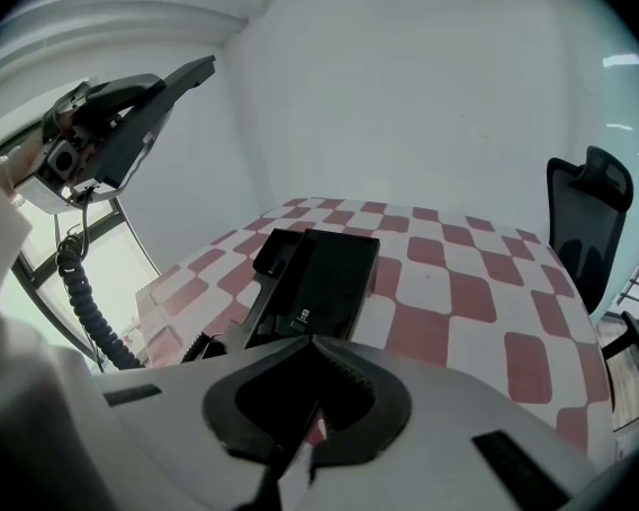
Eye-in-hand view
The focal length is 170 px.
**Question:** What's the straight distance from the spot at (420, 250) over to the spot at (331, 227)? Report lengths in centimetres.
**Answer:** 19.2 centimeters

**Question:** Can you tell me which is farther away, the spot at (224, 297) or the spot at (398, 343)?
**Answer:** The spot at (224, 297)

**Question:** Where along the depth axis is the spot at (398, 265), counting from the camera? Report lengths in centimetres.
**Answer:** 25.6 centimeters

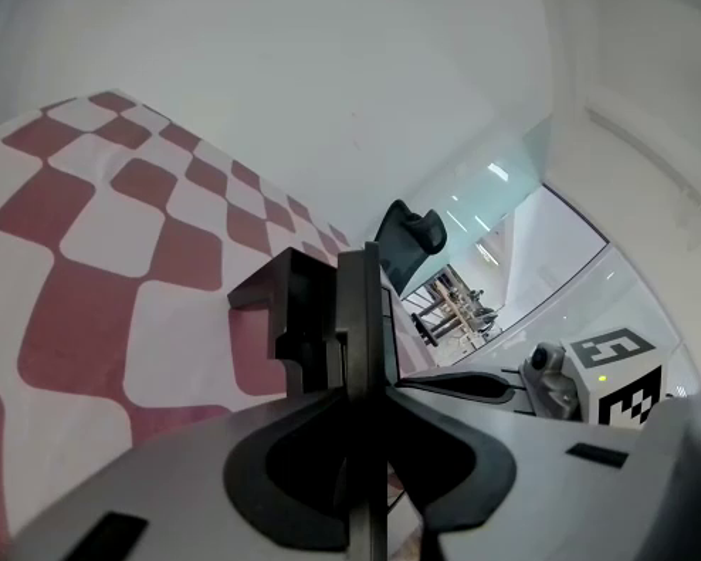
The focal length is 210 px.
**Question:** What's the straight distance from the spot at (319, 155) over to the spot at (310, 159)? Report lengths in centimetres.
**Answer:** 5.1 centimeters

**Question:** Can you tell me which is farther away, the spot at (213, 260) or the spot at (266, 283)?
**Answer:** The spot at (213, 260)

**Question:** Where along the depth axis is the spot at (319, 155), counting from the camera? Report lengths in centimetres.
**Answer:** 93.5 centimeters

